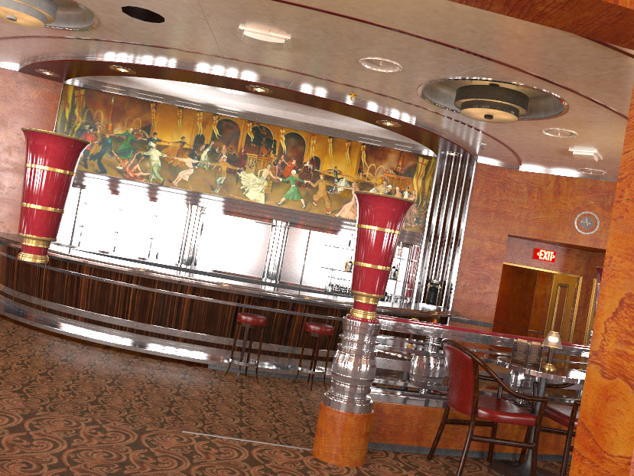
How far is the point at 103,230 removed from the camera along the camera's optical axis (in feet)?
36.8

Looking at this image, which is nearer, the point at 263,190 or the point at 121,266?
the point at 121,266

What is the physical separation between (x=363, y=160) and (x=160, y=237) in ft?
11.9

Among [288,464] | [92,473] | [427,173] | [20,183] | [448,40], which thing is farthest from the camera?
[427,173]

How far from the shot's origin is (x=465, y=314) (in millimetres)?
11355

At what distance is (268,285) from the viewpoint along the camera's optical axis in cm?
1105

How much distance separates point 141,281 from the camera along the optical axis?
8323 millimetres

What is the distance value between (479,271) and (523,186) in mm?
1618

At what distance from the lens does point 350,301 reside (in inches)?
343

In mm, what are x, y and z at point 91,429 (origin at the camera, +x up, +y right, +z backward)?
(-1087, -1280, -3882)

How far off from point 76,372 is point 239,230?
4954mm

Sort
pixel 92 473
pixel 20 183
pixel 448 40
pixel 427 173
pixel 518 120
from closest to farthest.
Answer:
1. pixel 92 473
2. pixel 448 40
3. pixel 518 120
4. pixel 20 183
5. pixel 427 173

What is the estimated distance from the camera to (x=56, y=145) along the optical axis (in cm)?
389

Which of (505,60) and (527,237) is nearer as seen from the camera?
(505,60)

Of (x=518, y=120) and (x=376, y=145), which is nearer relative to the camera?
(x=518, y=120)

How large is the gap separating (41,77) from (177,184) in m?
2.66

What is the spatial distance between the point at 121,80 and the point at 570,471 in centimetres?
1021

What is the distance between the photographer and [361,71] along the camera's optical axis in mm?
7294

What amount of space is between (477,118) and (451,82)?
0.52 meters

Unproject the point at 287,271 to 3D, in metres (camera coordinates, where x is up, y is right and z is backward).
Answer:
(-0.56, -0.51, -11.54)

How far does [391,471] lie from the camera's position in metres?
4.08

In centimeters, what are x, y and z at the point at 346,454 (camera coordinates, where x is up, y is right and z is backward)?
(-128, 18, -401)

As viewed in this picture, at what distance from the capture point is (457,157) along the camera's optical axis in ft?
36.6
